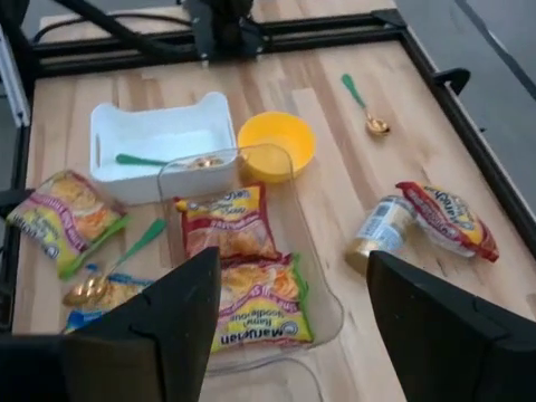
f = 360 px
<question>Sideways, where's the red-and-yellow ramen packet at (223, 222) compared to the fingertips? Use cm.</question>
<answer>6.1cm left</answer>
<question>Forward distance along the gripper's axis, fingertips to the red-and-yellow ramen packet at (223, 222)? Use cm.</question>
<answer>32.5cm</answer>
